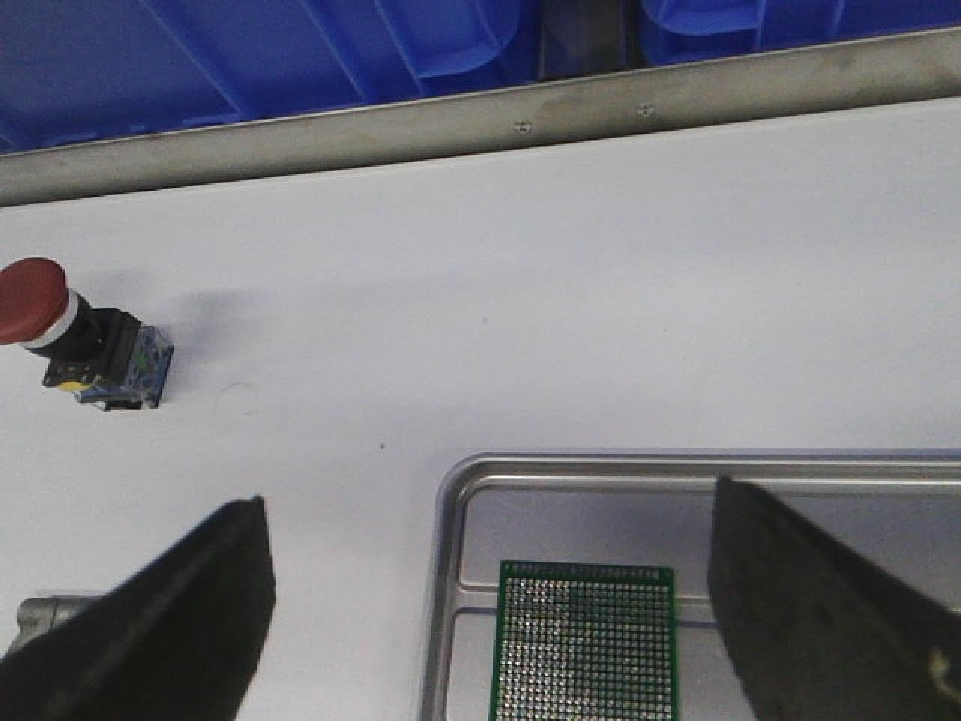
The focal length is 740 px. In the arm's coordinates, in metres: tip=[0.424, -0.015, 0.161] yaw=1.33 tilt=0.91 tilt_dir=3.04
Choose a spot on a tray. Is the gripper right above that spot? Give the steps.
Tray: pixel (578, 509)
Going straight down, the gripper lands at: (582, 670)
Error right in the picture ≈ 0.004 m
Error up in the picture ≈ 0.052 m
Picture right, in the arm's axes = (cos(yaw), sin(yaw)) = (cos(1.33), sin(1.33)) = (0.238, 0.971)
Picture up, in the arm's axes = (-sin(yaw), cos(yaw)) = (-0.971, 0.238)
Move = error right × picture right + error up × picture up = 0.004 × (0.238, 0.971) + 0.052 × (-0.971, 0.238) = (-0.050, 0.016) m
New position = tip + move = (0.424, -0.015) + (-0.050, 0.016) = (0.374, 0.001) m
Length of the move = √((-0.050)² + 0.016²) = 0.052 m
Lined up (within 0.02 m)? 0.052 ≥ 0.02, so no
